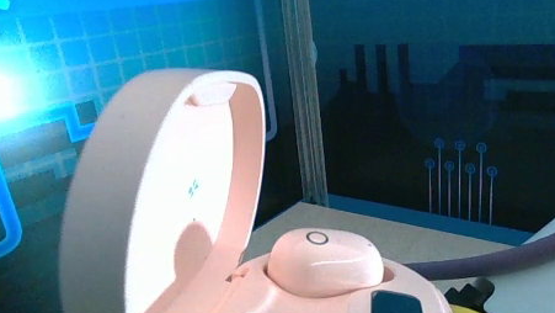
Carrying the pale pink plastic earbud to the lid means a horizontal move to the left in the frame.
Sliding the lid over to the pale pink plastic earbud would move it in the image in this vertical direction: down.
